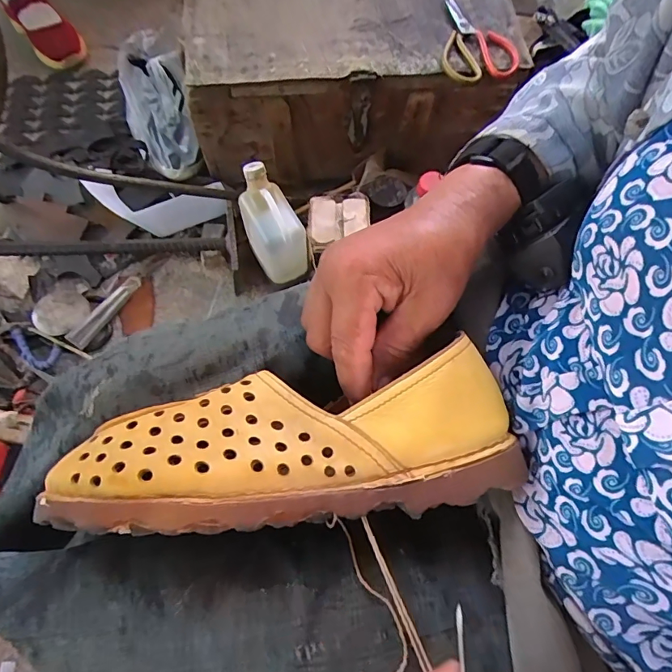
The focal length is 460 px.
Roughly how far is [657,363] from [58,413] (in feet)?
0.988

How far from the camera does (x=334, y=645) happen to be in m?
0.216

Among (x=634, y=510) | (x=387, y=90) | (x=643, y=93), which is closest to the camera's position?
(x=634, y=510)

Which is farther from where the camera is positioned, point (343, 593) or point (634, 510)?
point (343, 593)

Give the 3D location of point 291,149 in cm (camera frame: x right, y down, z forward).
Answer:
(-7.0, -29.2, 72.8)

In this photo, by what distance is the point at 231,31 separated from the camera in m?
0.653

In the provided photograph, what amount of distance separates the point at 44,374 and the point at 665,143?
0.770 metres

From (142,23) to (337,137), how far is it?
87.2 cm

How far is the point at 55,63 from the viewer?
0.958 meters

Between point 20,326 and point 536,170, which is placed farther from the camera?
point 20,326

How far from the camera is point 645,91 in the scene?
0.252 m

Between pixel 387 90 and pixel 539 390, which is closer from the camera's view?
pixel 539 390

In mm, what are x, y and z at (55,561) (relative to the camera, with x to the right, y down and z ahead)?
(-134, 108, 222)

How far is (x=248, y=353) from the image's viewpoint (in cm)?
27.5

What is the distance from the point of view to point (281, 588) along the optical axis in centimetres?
22.6

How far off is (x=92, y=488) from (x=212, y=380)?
0.083 meters

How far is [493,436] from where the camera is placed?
0.759 feet

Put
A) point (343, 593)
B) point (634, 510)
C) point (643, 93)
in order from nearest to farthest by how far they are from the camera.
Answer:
point (634, 510), point (343, 593), point (643, 93)

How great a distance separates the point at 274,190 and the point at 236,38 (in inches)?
8.41

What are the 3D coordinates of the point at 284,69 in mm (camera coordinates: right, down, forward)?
(-71, -368, 641)

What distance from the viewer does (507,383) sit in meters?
0.263

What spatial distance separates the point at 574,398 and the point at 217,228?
70.7 cm

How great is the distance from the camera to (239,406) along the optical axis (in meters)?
0.235
